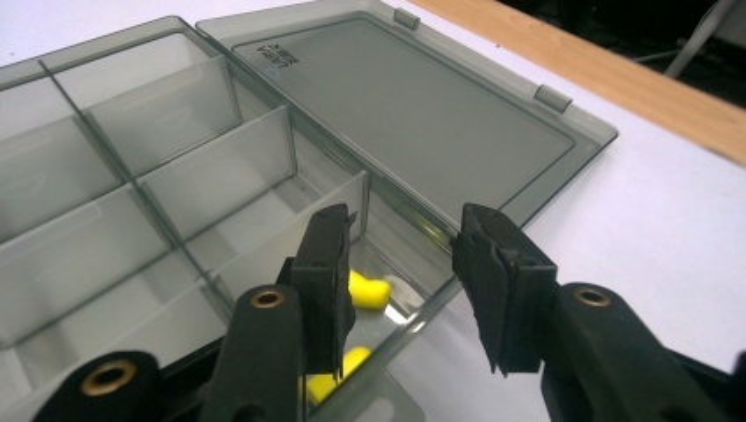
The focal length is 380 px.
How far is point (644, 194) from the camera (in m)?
0.192
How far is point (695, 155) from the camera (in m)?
0.211
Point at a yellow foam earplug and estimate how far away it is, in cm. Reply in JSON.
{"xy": [368, 291], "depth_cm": 14.1}
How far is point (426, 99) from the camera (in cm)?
22.3
